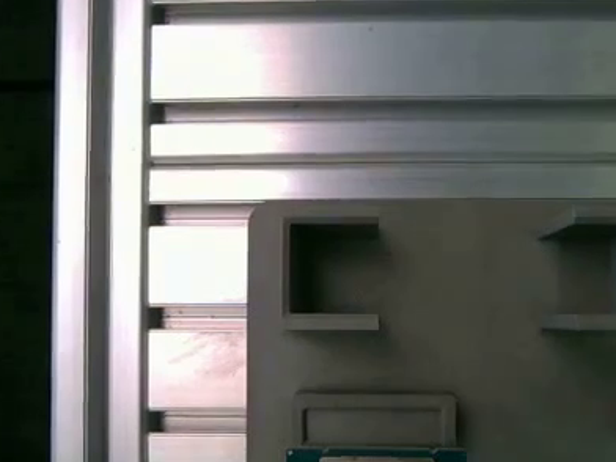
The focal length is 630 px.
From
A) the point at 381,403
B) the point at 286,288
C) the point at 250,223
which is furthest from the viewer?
the point at 250,223

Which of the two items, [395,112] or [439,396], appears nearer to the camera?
[439,396]

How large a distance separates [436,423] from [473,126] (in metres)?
0.114

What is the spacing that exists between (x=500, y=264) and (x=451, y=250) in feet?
0.062

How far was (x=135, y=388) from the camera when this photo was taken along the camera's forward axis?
240 mm

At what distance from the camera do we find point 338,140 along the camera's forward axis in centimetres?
24.6

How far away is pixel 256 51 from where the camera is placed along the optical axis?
0.252 metres

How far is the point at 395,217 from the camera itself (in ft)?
0.772

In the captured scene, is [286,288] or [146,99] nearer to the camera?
[286,288]

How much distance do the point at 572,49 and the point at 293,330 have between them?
0.504 ft

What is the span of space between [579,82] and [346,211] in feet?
0.342

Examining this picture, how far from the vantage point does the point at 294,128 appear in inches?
9.78

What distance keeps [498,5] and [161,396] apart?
0.663ft

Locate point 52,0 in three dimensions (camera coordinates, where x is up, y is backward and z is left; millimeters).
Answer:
(409, -1165, 454)

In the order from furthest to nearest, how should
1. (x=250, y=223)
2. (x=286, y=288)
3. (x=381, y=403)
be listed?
(x=250, y=223), (x=381, y=403), (x=286, y=288)

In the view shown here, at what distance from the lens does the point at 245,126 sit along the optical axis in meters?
0.250

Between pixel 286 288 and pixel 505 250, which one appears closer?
pixel 286 288

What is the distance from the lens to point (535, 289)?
22.7 centimetres

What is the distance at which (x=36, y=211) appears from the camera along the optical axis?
1.116m

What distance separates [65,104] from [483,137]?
164mm

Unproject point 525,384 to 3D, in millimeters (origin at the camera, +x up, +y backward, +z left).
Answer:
(-56, -223, -80)

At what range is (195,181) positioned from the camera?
0.816 feet

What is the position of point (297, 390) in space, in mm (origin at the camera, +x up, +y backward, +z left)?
(-59, -229, 4)
